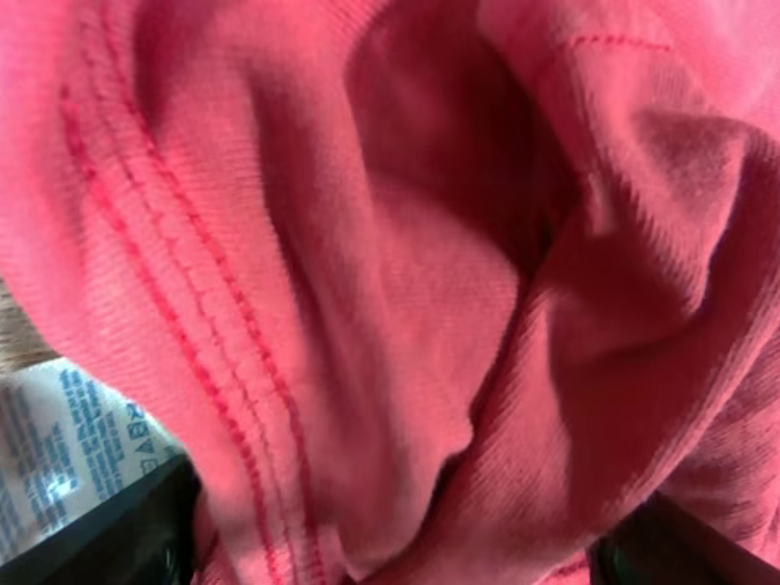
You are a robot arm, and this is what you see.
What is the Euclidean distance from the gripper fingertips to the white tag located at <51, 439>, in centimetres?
5.6
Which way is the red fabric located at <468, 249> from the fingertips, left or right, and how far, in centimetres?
right: 1.3
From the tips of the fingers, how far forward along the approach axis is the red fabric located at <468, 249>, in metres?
0.008
